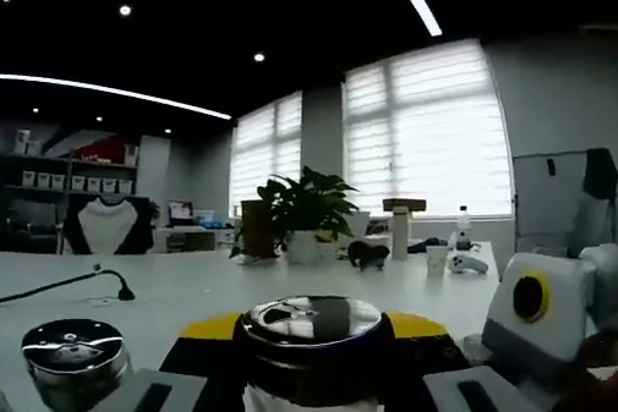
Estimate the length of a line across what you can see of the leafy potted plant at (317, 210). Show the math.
Real span ≈ 29.4 cm
Opposite edges: (272, 227), (346, 200)
Apparent span = √((346 - 272)² + (227 - 200)²) = 79 px
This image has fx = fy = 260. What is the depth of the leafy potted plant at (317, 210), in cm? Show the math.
Depth = focal length · real span / apparent span = 260 · 29.4 / 79 = 96.8 cm
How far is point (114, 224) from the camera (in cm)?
89.3
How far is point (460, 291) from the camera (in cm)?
50.5
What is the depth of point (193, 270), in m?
0.732
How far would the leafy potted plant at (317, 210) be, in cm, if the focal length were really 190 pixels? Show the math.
Depth = focal length · real span / apparent span = 190 · 29.4 / 79 = 70.7 cm
